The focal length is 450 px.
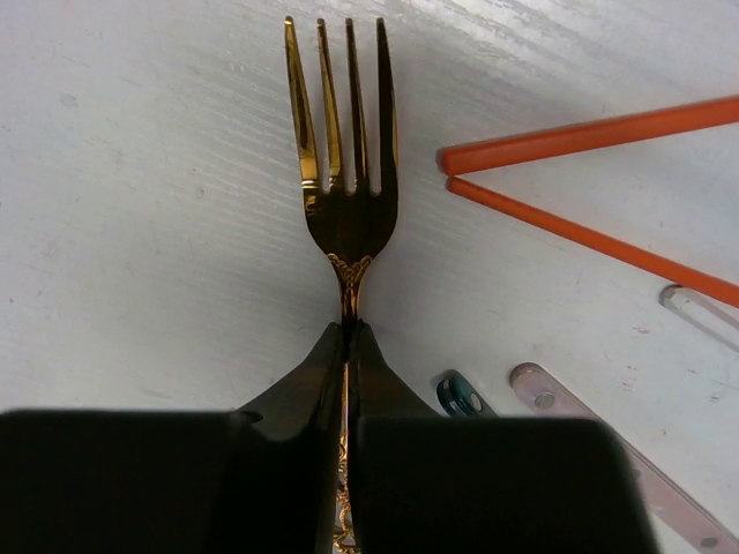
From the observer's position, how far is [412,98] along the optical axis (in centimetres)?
11.6

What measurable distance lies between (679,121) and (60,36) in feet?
0.523

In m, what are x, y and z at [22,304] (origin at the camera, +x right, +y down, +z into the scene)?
(-0.118, 0.007, 0.152)

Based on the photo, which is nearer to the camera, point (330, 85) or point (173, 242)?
point (330, 85)

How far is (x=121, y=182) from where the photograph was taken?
0.429 ft

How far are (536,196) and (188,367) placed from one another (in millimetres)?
128

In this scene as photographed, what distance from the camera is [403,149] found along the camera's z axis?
0.122 m

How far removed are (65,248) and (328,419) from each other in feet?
0.379

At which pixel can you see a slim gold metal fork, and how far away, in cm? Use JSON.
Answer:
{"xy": [353, 217], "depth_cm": 12.6}

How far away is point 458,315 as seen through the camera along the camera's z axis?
14.4 centimetres

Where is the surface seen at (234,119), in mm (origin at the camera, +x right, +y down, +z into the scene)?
(-36, -44, 121)

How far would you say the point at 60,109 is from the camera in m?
0.122

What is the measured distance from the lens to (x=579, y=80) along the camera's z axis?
112 mm

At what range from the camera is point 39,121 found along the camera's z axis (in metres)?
0.124

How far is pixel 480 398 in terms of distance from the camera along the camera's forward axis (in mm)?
156

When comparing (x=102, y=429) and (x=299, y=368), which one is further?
(x=299, y=368)

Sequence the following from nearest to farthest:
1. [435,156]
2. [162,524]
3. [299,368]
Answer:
[162,524] → [299,368] → [435,156]

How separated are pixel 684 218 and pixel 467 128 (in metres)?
0.067
